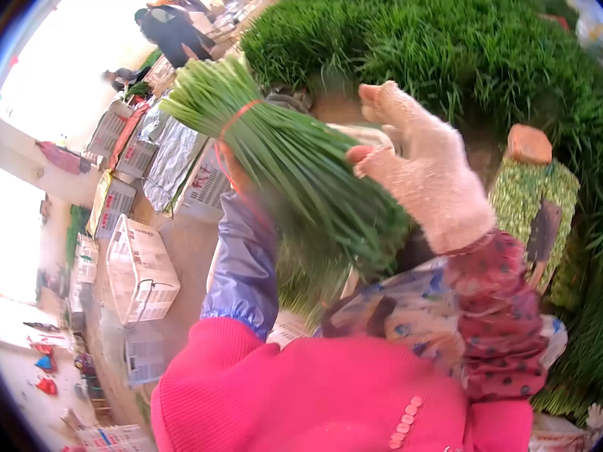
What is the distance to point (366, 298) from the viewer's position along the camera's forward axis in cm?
40.2

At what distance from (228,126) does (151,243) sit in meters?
1.429

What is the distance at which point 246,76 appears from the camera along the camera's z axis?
0.308 metres

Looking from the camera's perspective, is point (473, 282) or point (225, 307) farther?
point (225, 307)

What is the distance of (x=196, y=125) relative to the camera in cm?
29.2

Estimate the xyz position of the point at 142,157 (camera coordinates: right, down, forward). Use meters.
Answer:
(-1.603, -0.664, 1.827)

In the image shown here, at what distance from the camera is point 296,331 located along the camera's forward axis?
695mm

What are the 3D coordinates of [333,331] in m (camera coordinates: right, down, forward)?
(0.052, 0.180, 0.360)

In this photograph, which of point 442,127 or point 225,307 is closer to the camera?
point 442,127

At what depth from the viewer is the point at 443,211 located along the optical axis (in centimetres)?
15.4

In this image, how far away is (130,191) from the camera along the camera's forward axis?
188.1 cm

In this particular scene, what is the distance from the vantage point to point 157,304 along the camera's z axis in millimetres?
1129

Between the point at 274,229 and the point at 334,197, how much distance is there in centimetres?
11.1

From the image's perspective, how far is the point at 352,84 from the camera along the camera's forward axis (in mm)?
975

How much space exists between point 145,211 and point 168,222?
545mm

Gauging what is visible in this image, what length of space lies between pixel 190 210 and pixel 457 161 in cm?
154.2

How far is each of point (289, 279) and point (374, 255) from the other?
466 mm

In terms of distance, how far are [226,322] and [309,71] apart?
119.9cm

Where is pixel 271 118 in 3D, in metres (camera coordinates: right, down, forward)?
(-0.044, -0.150, 0.299)

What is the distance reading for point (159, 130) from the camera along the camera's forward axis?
1.178 m
